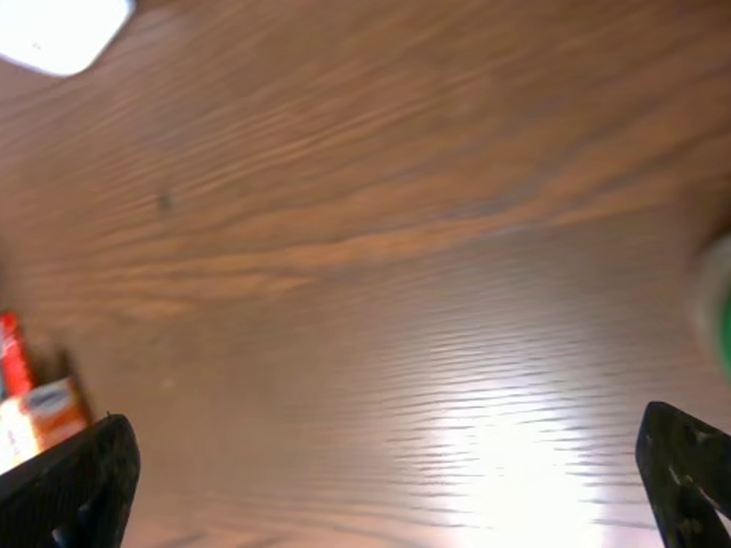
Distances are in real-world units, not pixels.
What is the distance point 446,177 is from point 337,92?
8.5cm

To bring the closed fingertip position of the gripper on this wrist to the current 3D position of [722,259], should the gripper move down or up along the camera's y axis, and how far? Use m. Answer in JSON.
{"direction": "up", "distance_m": 0.040}

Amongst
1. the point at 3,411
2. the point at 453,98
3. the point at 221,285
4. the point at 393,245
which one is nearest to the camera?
the point at 453,98

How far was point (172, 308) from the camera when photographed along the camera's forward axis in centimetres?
38.1

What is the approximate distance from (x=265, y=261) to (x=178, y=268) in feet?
0.266

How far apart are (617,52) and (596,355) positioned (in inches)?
5.79

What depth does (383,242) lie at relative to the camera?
0.293 m

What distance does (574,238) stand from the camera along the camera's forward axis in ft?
0.807

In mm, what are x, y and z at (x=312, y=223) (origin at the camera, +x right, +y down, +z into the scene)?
(-33, -32, 313)

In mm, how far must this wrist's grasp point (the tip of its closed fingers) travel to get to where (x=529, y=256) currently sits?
188

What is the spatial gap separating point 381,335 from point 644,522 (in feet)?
0.562

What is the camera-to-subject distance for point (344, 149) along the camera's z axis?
0.970ft

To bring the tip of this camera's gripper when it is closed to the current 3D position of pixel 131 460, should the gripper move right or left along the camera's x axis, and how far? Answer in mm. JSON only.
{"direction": "left", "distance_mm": 48}

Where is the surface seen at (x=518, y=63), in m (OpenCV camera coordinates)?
(0.077, -0.106, 0.245)

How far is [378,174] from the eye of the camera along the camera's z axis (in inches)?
11.35

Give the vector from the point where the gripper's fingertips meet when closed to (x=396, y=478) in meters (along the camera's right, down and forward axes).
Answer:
(0.018, 0.096, 0.220)

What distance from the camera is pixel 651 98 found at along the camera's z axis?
0.729 feet

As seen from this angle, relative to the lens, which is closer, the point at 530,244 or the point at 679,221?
the point at 679,221

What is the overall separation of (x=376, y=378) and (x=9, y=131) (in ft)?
1.301

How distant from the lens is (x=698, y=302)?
0.713ft

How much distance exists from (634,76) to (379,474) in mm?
267

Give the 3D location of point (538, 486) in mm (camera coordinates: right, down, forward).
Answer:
(97, 119, 273)

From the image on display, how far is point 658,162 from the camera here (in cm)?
22.4

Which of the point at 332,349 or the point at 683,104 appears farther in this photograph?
the point at 332,349

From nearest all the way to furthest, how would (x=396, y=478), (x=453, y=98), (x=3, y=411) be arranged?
1. (x=453, y=98)
2. (x=396, y=478)
3. (x=3, y=411)

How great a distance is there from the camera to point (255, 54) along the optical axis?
0.314 metres

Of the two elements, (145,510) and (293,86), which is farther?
(145,510)
